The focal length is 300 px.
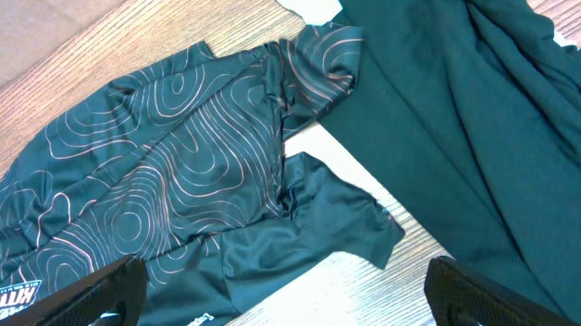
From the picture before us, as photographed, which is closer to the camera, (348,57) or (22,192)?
(348,57)

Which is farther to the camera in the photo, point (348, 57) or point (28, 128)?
point (28, 128)

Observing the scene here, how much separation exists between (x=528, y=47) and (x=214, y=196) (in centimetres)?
34.1

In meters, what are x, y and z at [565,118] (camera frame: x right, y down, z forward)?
(0.235, -0.038, 0.257)

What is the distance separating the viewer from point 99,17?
429 mm

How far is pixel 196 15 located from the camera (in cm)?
39.8

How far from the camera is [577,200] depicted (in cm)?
26.0

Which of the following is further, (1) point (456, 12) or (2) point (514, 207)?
(1) point (456, 12)

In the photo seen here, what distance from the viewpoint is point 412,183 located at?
30.9 cm

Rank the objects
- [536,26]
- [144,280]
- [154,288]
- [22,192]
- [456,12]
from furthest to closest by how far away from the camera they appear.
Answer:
[22,192], [154,288], [456,12], [536,26], [144,280]

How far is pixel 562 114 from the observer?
0.845 feet

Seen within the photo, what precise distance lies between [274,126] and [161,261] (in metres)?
0.208

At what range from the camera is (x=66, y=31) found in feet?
1.391

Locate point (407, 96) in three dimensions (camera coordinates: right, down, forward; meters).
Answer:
(0.121, -0.069, 0.311)

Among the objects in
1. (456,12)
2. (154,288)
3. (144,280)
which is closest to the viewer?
(144,280)

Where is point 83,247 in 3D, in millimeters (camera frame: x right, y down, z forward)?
(-265, 109, 377)

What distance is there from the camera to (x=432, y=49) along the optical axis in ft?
0.980

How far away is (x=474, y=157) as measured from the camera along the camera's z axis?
0.286 meters

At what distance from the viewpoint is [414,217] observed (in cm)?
30.6

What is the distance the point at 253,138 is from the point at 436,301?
0.284 meters

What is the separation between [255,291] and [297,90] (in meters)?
0.229

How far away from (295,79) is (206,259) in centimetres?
23.1

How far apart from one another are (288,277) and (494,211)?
0.695ft
